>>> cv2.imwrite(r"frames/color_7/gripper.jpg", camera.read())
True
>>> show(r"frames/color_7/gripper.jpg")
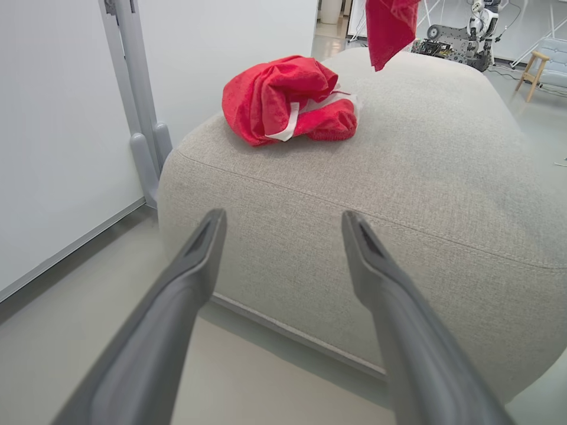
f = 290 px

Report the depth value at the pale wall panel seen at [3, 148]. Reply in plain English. It's about 404 millimeters away.
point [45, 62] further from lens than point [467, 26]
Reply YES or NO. NO
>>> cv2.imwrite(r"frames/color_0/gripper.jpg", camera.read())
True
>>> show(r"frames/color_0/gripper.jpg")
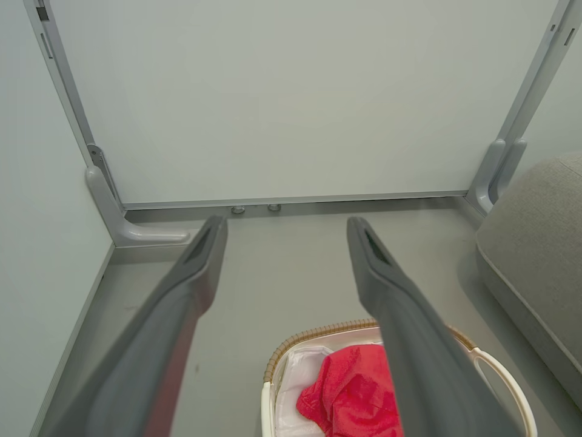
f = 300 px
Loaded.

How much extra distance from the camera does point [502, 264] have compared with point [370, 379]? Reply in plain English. Estimated 181 millimeters.
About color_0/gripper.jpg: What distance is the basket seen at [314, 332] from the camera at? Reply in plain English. The camera is 411 millimeters from the basket seen at [314, 332].
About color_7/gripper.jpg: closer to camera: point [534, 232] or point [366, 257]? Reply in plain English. It looks like point [366, 257] is nearer.
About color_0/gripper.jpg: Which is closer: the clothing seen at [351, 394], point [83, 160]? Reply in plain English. The clothing seen at [351, 394] is closest.
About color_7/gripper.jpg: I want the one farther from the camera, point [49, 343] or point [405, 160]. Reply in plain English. Probably point [49, 343].
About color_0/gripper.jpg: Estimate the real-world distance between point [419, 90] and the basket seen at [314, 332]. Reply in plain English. My estimate is 555 millimeters.
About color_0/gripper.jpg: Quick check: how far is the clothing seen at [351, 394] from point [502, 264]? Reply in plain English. ~390 millimeters
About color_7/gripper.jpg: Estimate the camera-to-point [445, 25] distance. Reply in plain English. It's roughly 2766 millimeters from the lens.
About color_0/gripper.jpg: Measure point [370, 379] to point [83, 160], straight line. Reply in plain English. About 568 millimeters.
